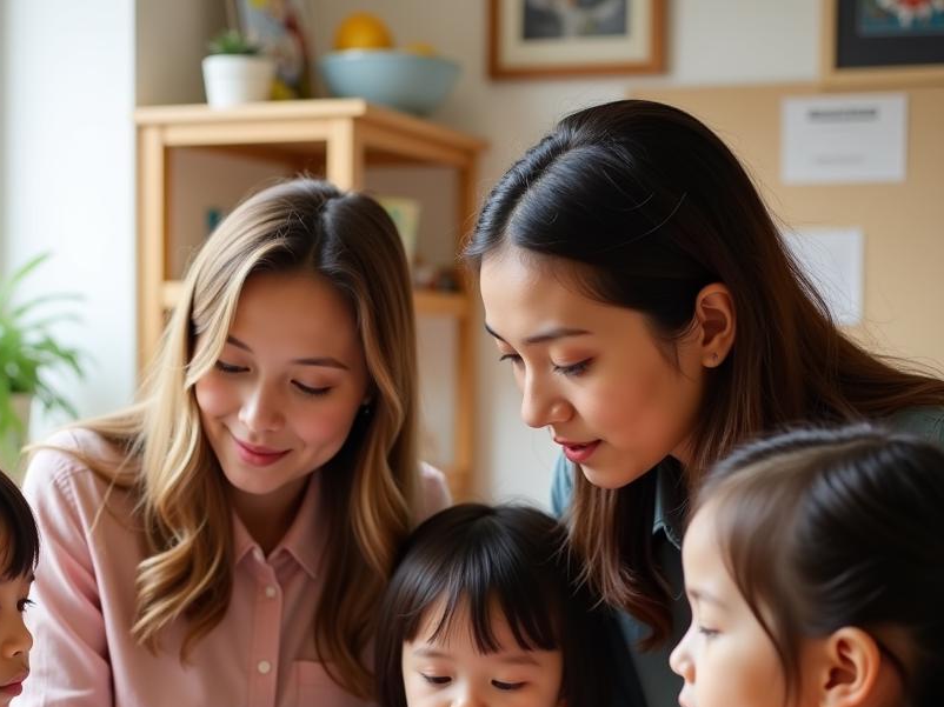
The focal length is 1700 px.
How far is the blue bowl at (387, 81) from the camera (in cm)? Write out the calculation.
Edge pixels: (318, 66), (454, 88)
Real size ≈ 28.0 cm
Size in pixels = √((454 − 318)² + (88 − 66)²) = 138 px
Distance = focal length × real size ÷ size in pixels = 1700 × 28.0 ÷ 138 = 344.9 cm
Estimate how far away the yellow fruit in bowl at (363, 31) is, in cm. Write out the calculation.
Edge pixels: (332, 42), (393, 41)
Real size ≈ 12.5 cm
Size in pixels = √((393 − 332)² + (42 − 41)²) = 61 px
Distance = focal length × real size ÷ size in pixels = 1700 × 12.5 ÷ 61 = 348.4 cm
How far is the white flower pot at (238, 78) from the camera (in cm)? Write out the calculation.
Edge pixels: (202, 77), (274, 77)
Real size ≈ 13.8 cm
Size in pixels = 274 − 202 = 72 px
Distance = focal length × real size ÷ size in pixels = 1700 × 13.8 ÷ 72 = 325.8 cm
